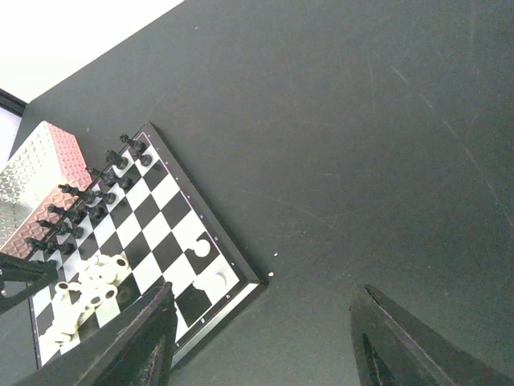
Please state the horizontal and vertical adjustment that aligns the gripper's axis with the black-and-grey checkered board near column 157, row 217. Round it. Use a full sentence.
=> The sideways and vertical offset from the gripper's axis to the black-and-grey checkered board near column 157, row 217 is 11 cm to the left and 10 cm down.
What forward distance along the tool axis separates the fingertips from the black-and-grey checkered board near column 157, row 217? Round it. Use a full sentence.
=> Only counting the approach direction, the black-and-grey checkered board near column 157, row 217 is forward of the fingertip plane by 22 cm.
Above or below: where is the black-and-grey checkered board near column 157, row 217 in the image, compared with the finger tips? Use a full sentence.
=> The black-and-grey checkered board near column 157, row 217 appears above the finger tips in the image.
